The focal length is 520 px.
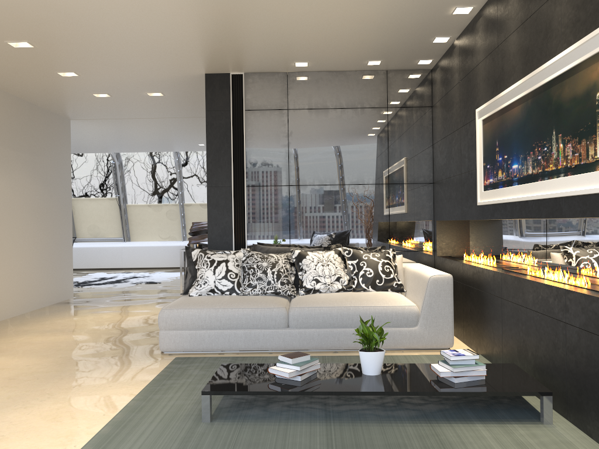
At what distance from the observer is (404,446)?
8.64ft

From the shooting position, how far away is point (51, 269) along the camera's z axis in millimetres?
7741

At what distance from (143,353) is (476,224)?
364cm

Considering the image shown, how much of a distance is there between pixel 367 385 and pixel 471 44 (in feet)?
10.2

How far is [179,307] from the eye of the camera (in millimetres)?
4630

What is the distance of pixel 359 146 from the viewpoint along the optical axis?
596 cm

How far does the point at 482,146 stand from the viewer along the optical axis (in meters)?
4.26

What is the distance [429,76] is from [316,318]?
3.17 m

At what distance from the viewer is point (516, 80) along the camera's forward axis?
3582 millimetres

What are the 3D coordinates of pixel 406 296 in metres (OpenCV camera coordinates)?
(1.08, 0.73, 5.27)

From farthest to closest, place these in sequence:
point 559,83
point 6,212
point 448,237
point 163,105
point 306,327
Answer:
point 163,105 > point 6,212 > point 448,237 > point 306,327 > point 559,83

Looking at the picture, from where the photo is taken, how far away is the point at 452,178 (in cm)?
517

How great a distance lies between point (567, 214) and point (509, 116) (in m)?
1.06

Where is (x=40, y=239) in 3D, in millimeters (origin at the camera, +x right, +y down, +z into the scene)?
(-3717, 223, 7449)

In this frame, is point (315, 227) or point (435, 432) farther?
point (315, 227)

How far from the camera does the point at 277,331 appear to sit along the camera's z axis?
4.58 m

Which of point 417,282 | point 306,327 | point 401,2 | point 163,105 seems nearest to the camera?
point 401,2

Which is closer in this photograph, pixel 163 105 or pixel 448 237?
pixel 448 237

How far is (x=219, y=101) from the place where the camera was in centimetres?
598

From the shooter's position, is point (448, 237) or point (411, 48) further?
point (448, 237)

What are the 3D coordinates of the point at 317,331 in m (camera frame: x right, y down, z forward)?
(0.16, 0.95, 4.58)

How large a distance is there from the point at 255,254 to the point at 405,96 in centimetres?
251

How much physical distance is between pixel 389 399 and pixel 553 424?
95cm
